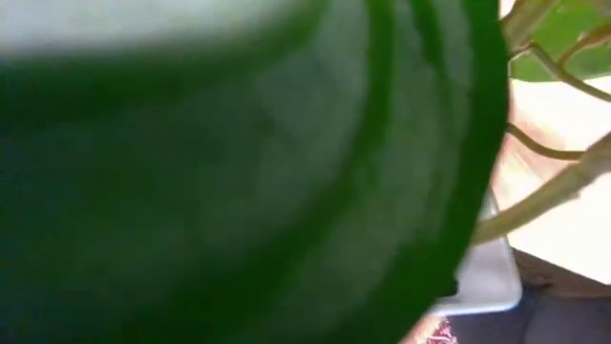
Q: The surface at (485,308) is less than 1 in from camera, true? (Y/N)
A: N
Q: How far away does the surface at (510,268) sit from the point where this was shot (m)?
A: 0.066 m from the camera.
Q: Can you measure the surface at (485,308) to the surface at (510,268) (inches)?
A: It comes to 0.5 in.
